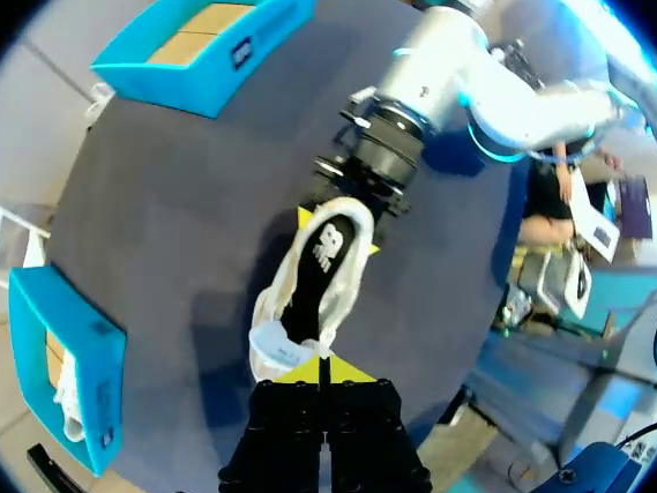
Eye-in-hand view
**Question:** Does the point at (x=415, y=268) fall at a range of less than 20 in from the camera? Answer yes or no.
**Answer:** Yes

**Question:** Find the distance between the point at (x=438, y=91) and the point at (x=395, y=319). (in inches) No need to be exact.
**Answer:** 13 in

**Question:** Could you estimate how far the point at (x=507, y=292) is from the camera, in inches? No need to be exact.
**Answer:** It's 36 in away.

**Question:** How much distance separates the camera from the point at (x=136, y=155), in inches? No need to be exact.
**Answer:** About 13 in from the camera.

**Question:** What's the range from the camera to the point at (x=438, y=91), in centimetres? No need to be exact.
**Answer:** Looks like 21 cm.

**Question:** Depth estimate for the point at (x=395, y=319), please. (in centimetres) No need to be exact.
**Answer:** 38 cm or so.

